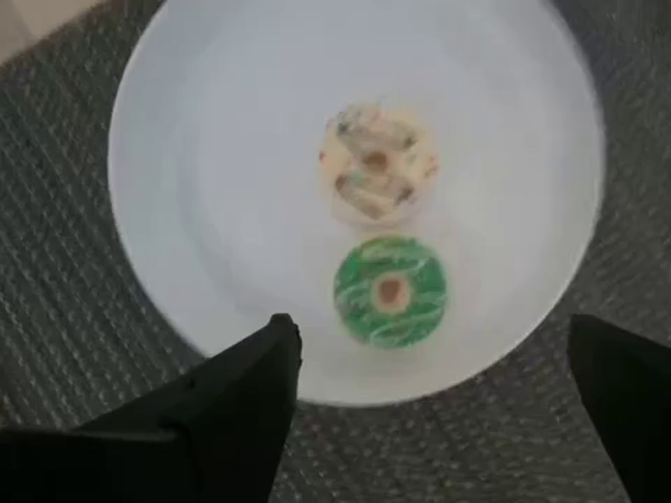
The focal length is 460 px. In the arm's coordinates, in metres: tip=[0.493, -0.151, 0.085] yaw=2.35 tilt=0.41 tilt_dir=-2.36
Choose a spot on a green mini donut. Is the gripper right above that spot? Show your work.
Green mini donut: pixel (389, 292)
Going straight down, the gripper lands at: (422, 312)
Error right in the image ≈ -0.013 m
Error up in the image ≈ 0.007 m
Image right, in the arm's axes = (cos(yaw), sin(yaw)) = (cos(2.35), sin(2.35)) = (-0.703, 0.711)
Image up, in the arm's axes = (-sin(yaw), cos(yaw)) = (-0.711, -0.703)
Move = error right * image right + error up * image up = -0.013 * (-0.703, 0.711) + 0.007 * (-0.711, -0.703) = (0.004, -0.014) m
Goal = tip + move = (0.493, -0.151) + (0.004, -0.014) = (0.497, -0.165) m
Length of the move = sqrt(0.004^2 + (-0.014)^2) = 0.015 m
Lined up (within 0.02 m)? 0.015 < 0.02, so yes
